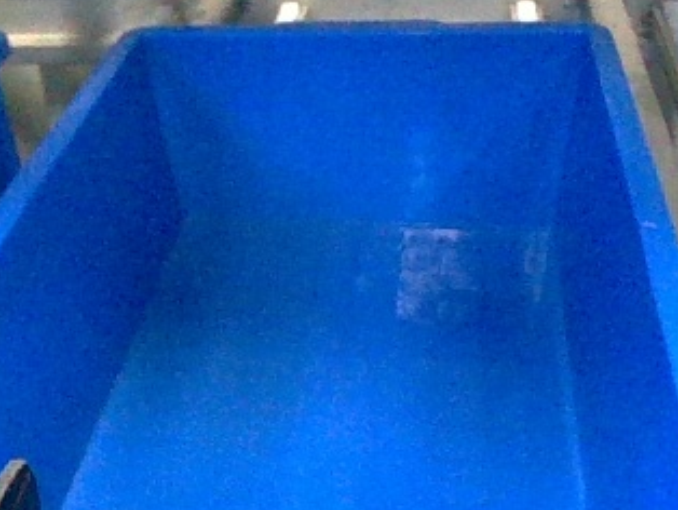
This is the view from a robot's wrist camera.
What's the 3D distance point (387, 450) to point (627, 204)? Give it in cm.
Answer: Straight line: 21.0 centimeters.
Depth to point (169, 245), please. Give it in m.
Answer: The depth is 0.733 meters.
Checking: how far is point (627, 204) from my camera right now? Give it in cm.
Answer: Somewhere near 50.0 centimeters.
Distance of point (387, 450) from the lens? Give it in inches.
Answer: It's about 21.5 inches away.
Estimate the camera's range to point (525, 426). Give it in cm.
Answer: Somewhere near 56.0 centimeters.
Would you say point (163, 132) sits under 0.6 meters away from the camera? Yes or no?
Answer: no
